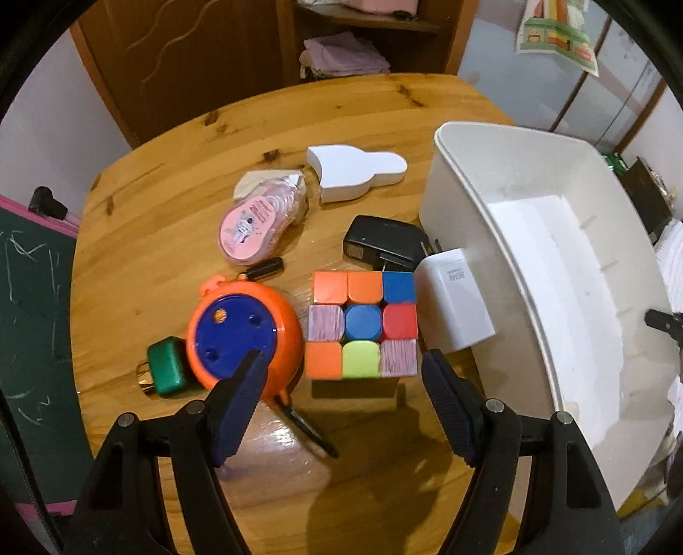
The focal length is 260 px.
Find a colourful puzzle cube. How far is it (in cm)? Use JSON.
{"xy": [362, 325], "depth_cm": 12.5}
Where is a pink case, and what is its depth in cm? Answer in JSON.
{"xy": [256, 222], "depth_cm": 17.2}
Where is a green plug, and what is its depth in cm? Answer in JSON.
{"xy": [167, 372], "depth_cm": 12.9}
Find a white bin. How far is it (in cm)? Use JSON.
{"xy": [461, 205], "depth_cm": 13.2}
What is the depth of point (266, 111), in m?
0.269
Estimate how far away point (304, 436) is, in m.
0.152
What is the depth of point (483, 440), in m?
0.054
